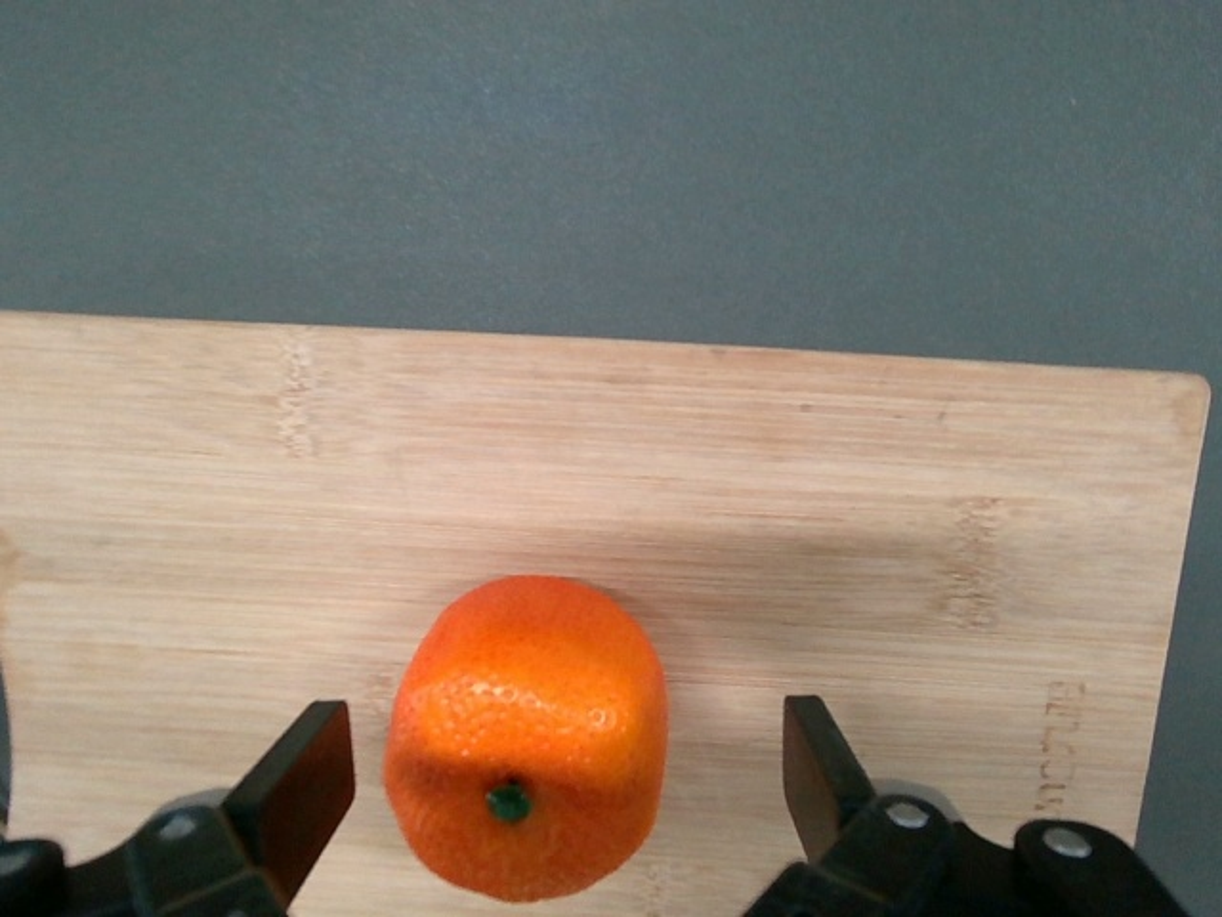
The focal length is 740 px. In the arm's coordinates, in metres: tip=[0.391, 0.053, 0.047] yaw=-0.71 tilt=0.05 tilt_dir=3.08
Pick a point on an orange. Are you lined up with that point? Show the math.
Orange: pixel (527, 721)
Going straight down, the gripper lands at: (570, 746)
Gap right in the image ~ -0.006 m
Gap up in the image ~ 0.015 m
Image right, in the arm's axes = (cos(yaw), sin(yaw)) = (cos(-0.71), sin(-0.71)) = (0.758, -0.652)
Image up, in the arm's axes = (-sin(yaw), cos(yaw)) = (0.652, 0.758)
Move = gap right * image right + gap up * image up = -0.006 * (0.758, -0.652) + 0.015 * (0.652, 0.758) = (0.005, 0.015) m
New position = tip + move = (0.391, 0.053) + (0.005, 0.015) = (0.396, 0.068) m
Distance to move = sqrt(0.005**2 + 0.015**2) = 0.016 m
Lined up (within 0.02 m)? 0.016 < 0.02, so yes
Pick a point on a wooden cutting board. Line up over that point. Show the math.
Wooden cutting board: pixel (936, 545)
Going straight down, the gripper lands at: (570, 746)
Gap right in the image ~ 0.094 m
Gap up in the image ~ 0.036 m
Image right, in the arm's axes = (cos(yaw), sin(yaw)) = (cos(-0.71), sin(-0.71)) = (0.758, -0.652)
Image up, in the arm's axes = (-sin(yaw), cos(yaw)) = (0.652, 0.758)
Move = gap right * image right + gap up * image up = 0.094 * (0.758, -0.652) + 0.036 * (0.652, 0.758) = (0.095, -0.034) m
New position = tip + move = (0.391, 0.053) + (0.095, -0.034) = (0.486, 0.019) m
Distance to move = sqrt(0.095**2 + (-0.034)**2) = 0.101 m
Already lined up (within 0.02 m)? 0.101 >= 0.02, so no
